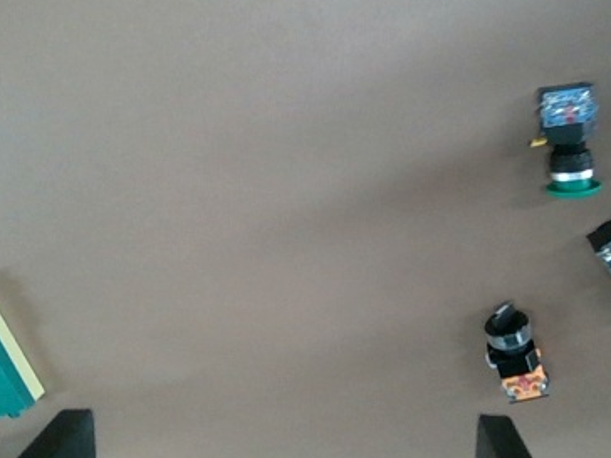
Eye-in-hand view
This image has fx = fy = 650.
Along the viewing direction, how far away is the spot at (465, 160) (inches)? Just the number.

19.0

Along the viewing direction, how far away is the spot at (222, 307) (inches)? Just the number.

22.6

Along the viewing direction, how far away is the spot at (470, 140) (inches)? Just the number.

18.8

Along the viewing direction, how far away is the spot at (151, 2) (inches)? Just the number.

19.3

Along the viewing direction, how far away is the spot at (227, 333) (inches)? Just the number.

22.9

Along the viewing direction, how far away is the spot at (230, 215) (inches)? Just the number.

21.3

